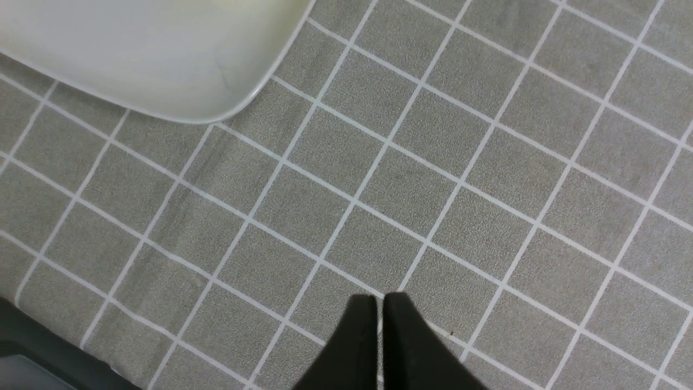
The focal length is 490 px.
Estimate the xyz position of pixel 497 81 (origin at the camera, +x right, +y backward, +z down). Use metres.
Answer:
(0.083, -0.292, -0.073)

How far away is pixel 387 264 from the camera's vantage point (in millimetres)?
285

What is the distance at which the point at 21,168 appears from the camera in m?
0.298

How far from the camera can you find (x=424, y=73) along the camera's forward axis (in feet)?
0.964

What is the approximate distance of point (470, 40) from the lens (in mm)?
294

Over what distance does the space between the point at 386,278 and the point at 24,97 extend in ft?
0.807

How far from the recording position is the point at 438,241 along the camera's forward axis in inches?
11.22

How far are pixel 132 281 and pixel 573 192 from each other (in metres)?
0.262

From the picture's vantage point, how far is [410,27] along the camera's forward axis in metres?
0.296

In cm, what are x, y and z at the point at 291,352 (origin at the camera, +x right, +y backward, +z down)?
(-3.8, -28.2, 8.5)

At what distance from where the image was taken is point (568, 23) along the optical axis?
0.293m

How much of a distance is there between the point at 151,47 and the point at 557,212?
0.257 meters

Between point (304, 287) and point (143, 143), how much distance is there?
130 mm

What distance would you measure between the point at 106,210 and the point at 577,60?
29.3cm

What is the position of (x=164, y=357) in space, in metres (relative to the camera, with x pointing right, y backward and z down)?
(-0.111, -0.285, 0.088)

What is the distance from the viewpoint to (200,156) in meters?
0.294

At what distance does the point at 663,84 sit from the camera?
0.288m

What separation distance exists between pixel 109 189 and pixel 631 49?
0.319 meters
